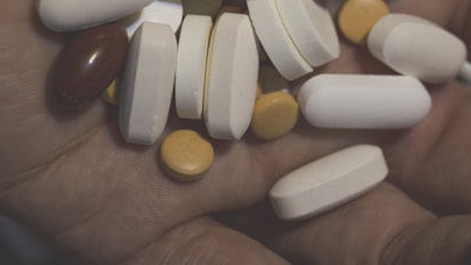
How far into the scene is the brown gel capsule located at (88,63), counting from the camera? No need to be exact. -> 17cm
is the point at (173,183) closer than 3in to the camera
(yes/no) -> no
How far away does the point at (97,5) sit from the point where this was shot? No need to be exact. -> 17cm
